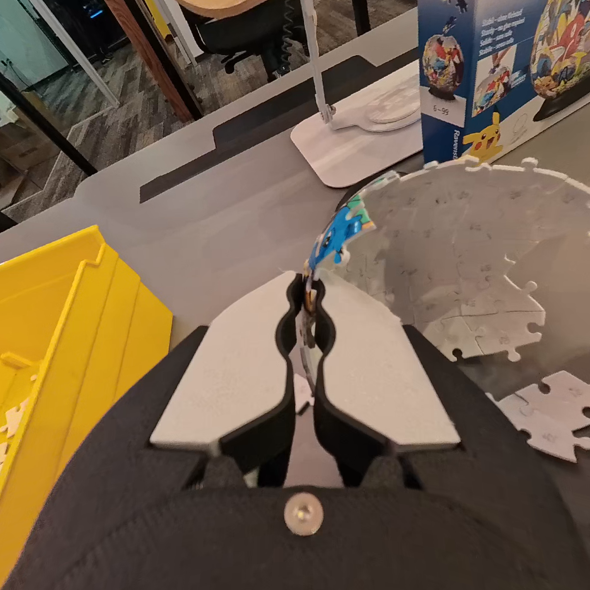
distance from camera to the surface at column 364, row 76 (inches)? about 17.1 inches
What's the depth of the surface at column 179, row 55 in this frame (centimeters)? about 355.7 centimeters
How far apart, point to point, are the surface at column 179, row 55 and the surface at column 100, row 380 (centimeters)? about 447.2 centimeters
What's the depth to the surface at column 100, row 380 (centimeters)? about 19.3 centimeters
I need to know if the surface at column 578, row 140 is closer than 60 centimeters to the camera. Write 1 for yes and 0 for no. 1
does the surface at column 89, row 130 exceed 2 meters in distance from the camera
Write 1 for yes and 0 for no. 1
